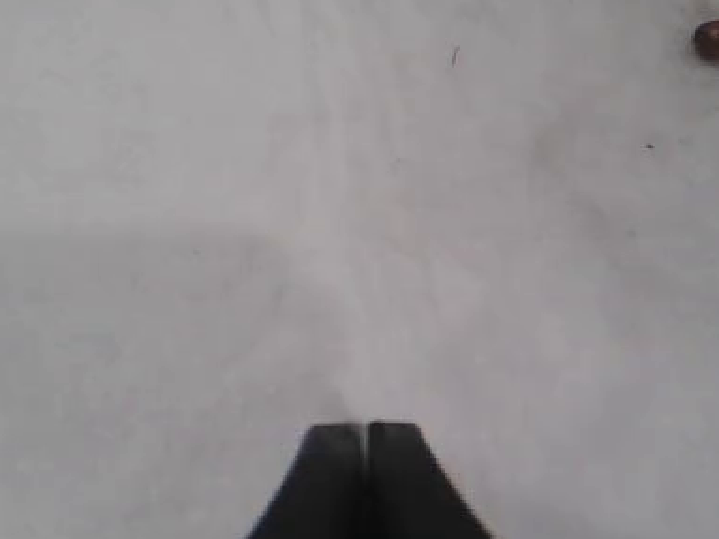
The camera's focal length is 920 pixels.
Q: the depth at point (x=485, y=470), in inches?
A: Around 7.1 in.
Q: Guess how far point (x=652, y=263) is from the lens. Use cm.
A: Around 21.7 cm.
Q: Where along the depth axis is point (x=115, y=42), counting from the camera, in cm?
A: Around 19.9 cm.
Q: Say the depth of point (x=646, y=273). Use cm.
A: Around 21.5 cm.
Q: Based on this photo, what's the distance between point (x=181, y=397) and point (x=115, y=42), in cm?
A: Around 8.1 cm.
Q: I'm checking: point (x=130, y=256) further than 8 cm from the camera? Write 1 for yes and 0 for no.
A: 1
